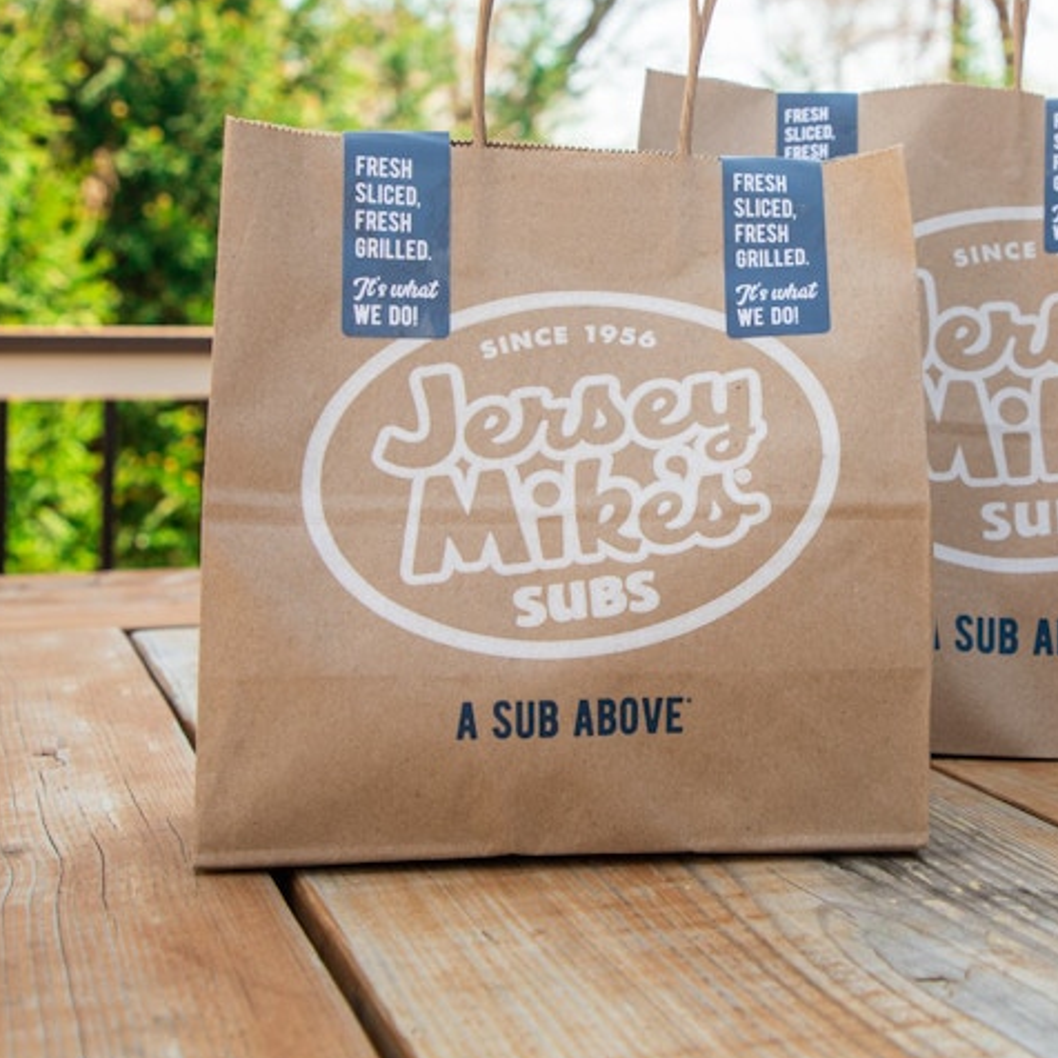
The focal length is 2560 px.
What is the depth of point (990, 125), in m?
1.06
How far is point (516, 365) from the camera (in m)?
0.90
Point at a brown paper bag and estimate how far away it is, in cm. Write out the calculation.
Pixel: (561, 521)
Opposite edges: (223, 334), (925, 716)
Apparent size = √((925 − 223)² + (716 − 334)²) = 799 px
True size ≈ 27.8 cm
Distance = focal length × true size ÷ apparent size = 2560 × 27.8 ÷ 799 = 89.1 cm
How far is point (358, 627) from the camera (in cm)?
87.7
